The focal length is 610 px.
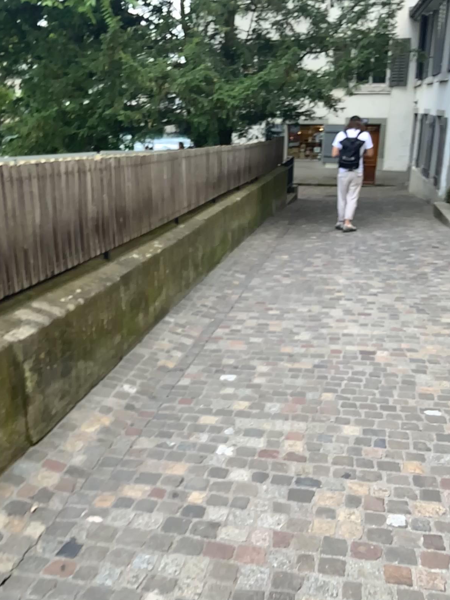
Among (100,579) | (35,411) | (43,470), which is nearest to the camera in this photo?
(100,579)

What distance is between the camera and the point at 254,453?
2801mm

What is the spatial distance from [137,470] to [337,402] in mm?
1230

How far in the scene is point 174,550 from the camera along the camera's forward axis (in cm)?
212

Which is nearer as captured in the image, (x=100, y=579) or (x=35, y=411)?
(x=100, y=579)

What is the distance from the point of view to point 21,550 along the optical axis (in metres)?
2.11

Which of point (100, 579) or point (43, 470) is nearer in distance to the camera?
point (100, 579)

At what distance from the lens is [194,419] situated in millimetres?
3162

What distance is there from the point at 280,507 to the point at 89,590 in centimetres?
80

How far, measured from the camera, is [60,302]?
3115 millimetres

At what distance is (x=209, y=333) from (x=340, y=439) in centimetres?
185

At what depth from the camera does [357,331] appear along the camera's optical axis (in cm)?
461

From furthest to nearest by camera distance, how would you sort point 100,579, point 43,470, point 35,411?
point 35,411 > point 43,470 > point 100,579

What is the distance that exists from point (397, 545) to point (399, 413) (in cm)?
112

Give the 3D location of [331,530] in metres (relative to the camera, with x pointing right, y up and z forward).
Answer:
(0.39, -0.85, 2.22)

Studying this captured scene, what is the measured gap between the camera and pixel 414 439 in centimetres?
290

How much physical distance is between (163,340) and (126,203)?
3.38ft

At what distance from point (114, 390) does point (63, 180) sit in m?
1.23

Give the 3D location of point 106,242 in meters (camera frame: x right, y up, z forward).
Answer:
(-0.79, 0.38, 4.02)

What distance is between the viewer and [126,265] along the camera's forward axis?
163 inches

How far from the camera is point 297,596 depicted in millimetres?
1899

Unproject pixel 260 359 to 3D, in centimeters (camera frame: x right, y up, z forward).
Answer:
(23, -40, 403)
